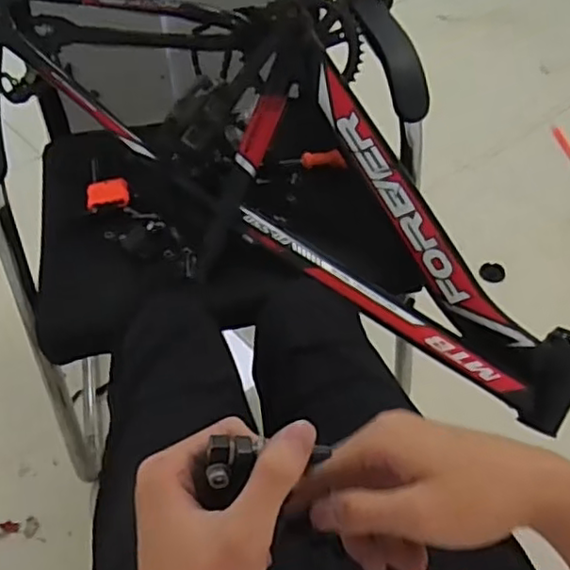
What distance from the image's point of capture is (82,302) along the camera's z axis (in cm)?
79.8

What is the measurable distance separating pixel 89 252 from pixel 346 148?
0.347 m

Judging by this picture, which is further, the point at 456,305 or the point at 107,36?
the point at 107,36

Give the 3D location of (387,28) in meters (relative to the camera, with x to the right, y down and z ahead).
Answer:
(0.126, -0.316, 0.811)

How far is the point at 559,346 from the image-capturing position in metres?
0.751

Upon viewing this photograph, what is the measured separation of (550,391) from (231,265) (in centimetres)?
40.3

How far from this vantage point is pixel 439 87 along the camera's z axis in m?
1.917

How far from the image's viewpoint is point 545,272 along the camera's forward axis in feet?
4.568

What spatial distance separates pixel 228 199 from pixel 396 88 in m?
0.240

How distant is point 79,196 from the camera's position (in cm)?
90.8

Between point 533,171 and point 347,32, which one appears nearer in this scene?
point 347,32

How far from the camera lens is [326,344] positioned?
61.9cm

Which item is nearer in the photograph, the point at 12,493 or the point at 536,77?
the point at 12,493

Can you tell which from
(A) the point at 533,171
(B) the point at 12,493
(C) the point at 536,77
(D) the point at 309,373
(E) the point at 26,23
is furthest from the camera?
(C) the point at 536,77

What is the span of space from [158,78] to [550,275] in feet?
2.928

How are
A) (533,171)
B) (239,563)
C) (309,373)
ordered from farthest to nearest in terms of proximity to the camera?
(533,171) > (309,373) > (239,563)

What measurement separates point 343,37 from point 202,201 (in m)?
0.281

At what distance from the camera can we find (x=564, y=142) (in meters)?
1.683

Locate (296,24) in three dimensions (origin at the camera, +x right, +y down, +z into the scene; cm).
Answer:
(1.3, -29.2, 74.1)

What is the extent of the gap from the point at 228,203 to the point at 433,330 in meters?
0.289

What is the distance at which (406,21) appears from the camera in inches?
82.39

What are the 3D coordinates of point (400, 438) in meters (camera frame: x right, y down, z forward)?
(0.061, 0.080, 0.343)

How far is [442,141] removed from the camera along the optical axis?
6.101 ft
